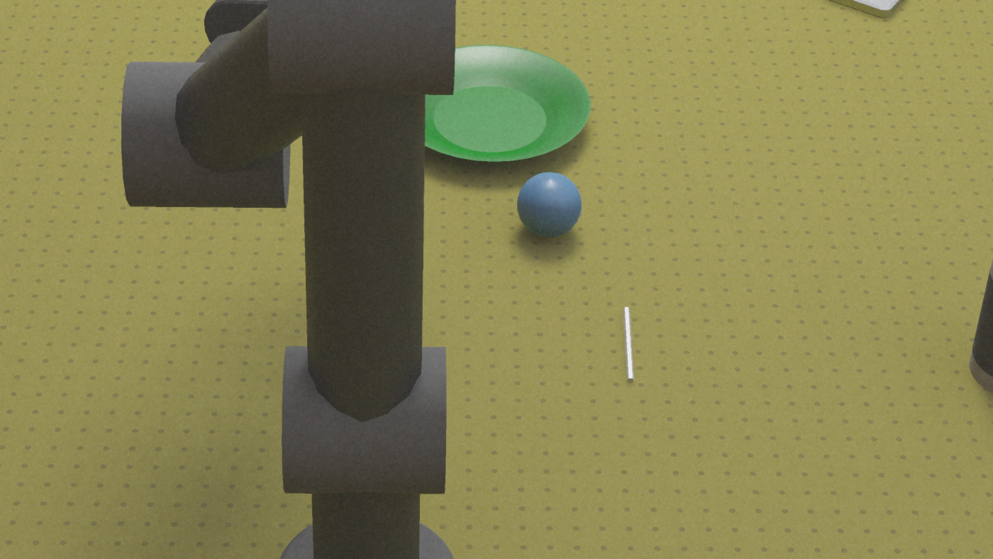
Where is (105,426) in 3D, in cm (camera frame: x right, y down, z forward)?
(-28.4, 10.7, 162.4)

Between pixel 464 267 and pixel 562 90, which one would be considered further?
pixel 562 90

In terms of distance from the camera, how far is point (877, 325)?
1739 millimetres

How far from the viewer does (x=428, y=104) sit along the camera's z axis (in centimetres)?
193.3

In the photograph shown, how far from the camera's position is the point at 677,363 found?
169.7cm

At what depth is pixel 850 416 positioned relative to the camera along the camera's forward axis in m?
1.658

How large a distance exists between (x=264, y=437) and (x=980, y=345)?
0.537m

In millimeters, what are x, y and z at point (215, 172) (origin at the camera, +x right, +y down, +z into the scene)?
(-174, -66, 1380)

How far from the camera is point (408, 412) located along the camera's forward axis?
134.5 centimetres

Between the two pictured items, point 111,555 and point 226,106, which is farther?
point 111,555

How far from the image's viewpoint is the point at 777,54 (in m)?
2.022

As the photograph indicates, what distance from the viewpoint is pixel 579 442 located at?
5.340 ft

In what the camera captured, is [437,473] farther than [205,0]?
No

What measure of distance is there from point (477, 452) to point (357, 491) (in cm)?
24.8

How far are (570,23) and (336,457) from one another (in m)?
0.797

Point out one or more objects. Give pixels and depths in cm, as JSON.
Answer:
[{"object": "plate", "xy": [506, 106], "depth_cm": 194.0}]

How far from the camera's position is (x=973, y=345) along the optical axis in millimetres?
1694

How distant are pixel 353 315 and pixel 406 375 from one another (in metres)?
0.061
